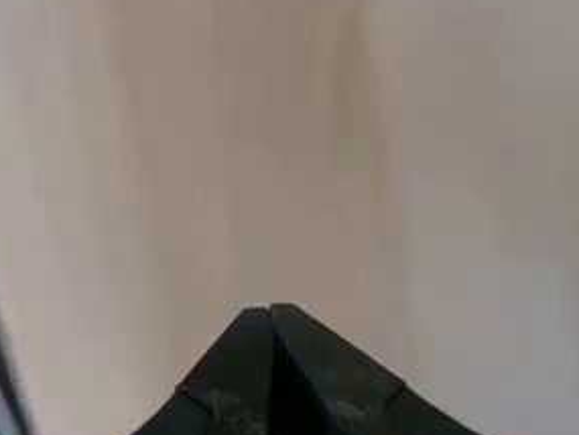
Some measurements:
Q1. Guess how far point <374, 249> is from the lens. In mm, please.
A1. 155 millimetres

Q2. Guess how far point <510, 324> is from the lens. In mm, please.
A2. 155 millimetres

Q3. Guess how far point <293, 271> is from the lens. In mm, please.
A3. 160 millimetres

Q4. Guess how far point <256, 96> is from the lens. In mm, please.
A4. 150 millimetres

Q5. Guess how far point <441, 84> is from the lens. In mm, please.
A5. 142 millimetres

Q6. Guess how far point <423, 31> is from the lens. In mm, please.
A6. 140 millimetres

